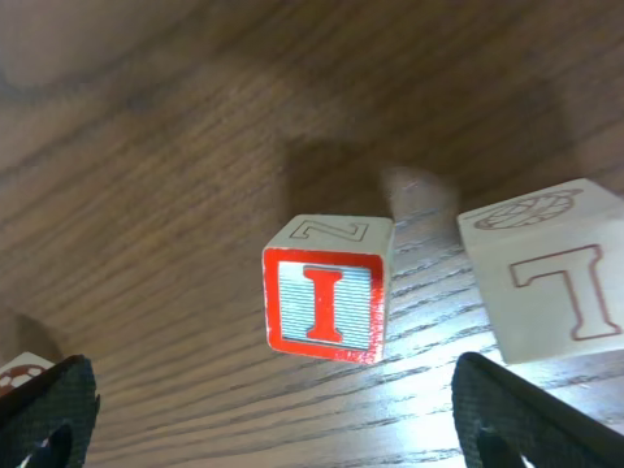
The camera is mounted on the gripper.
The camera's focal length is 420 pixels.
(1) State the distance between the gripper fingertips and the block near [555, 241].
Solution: 6.7 cm
